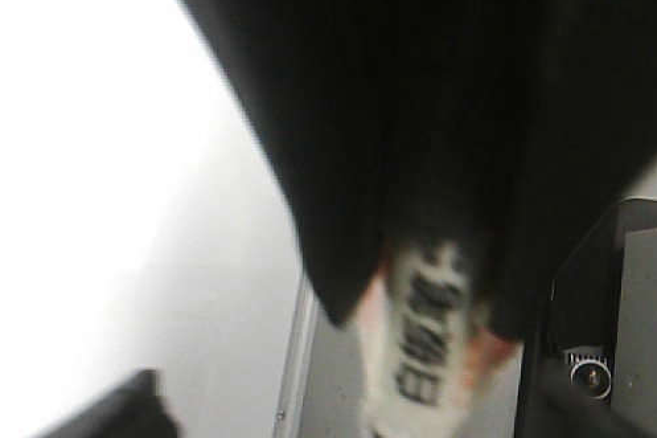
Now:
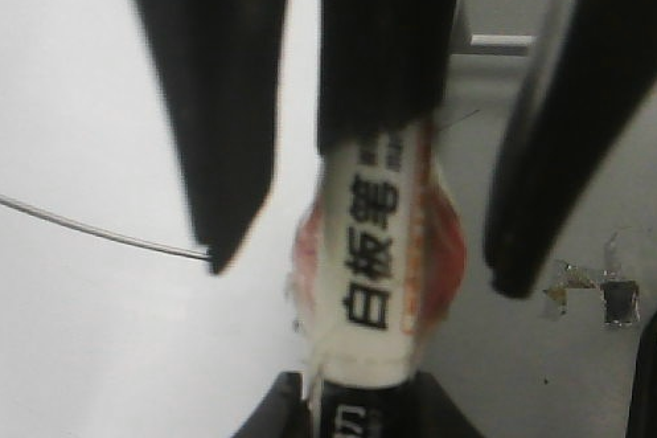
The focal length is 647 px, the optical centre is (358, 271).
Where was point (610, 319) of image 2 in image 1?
hidden
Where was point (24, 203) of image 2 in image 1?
out of view
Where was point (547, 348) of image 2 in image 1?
hidden
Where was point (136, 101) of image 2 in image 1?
[29, 109]
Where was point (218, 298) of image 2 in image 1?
[139, 323]
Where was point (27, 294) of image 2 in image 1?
out of view
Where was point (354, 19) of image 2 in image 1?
moved
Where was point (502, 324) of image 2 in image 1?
hidden
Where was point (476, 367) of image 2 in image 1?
hidden
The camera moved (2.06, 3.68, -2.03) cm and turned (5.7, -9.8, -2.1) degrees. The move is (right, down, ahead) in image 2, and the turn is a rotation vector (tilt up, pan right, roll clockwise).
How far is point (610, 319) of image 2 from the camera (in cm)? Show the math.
Match in image 1: hidden, so can't triangulate
Depth ≈ 105.4 cm
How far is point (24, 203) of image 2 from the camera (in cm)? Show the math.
Match in image 1: out of view, so can't triangulate
Depth ≈ 26.6 cm
